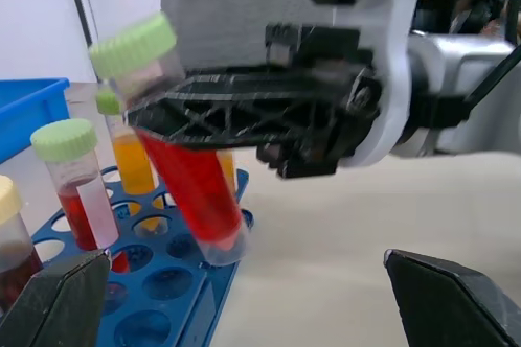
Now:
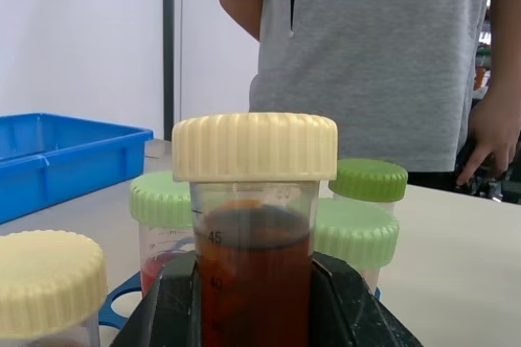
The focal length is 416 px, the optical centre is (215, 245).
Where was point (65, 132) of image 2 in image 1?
out of view
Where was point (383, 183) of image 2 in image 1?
hidden
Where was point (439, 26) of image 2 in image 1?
out of view
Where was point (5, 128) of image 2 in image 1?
out of view
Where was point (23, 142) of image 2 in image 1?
out of view
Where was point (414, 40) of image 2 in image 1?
out of view
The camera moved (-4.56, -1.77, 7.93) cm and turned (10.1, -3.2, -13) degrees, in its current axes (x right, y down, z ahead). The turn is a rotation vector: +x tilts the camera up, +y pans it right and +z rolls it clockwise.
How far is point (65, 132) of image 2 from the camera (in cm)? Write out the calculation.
Match in image 1: out of view, so can't triangulate
Depth by eye: about 66.0 cm
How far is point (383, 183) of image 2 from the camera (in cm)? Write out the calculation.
Match in image 1: hidden, so can't triangulate
Depth by eye: about 18.8 cm
